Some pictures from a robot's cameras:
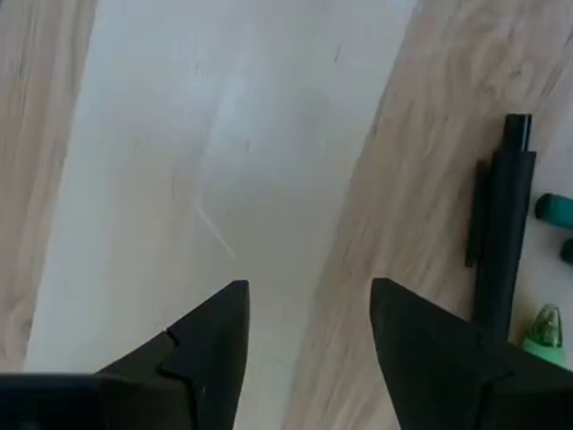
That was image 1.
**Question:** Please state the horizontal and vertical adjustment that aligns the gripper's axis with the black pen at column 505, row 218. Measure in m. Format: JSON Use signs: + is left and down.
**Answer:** {"left_m": -0.053, "down_m": -0.020}

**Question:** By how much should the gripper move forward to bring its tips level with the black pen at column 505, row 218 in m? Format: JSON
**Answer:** {"estimate_m": 0.010}

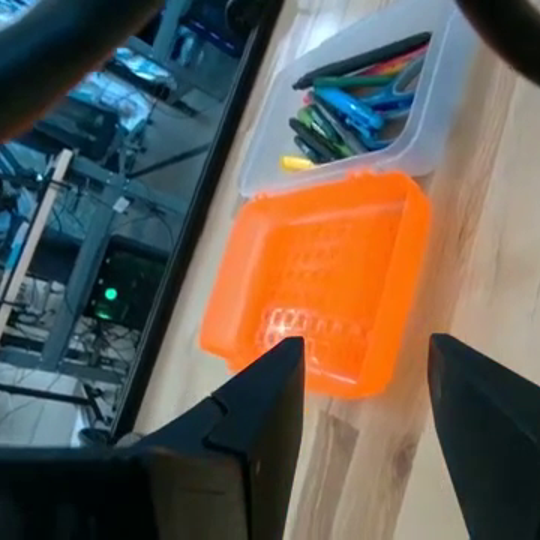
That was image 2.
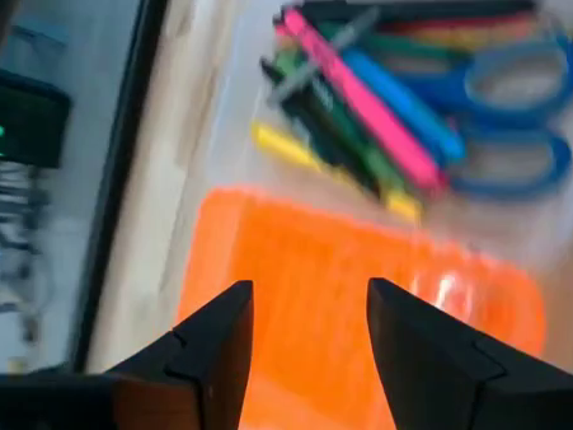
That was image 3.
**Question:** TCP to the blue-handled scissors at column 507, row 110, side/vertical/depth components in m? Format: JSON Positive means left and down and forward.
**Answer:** {"left_m": -0.095, "down_m": -0.043, "forward_m": 0.097}

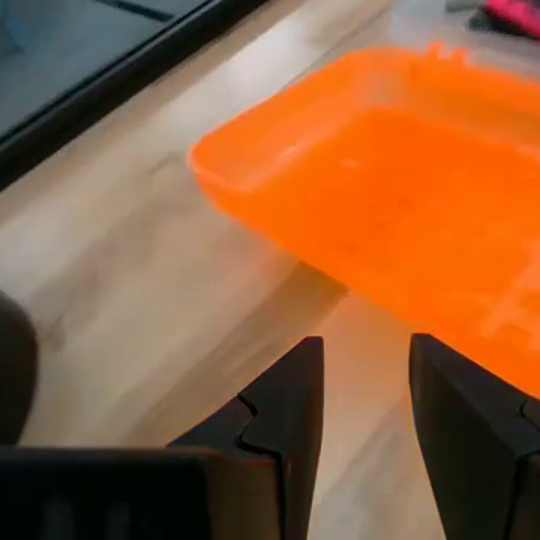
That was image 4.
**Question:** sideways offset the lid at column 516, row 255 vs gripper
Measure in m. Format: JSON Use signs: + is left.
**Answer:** {"left_m": -0.069}

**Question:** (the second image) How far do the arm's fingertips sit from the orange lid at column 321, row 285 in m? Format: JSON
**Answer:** {"estimate_m": 0.245}

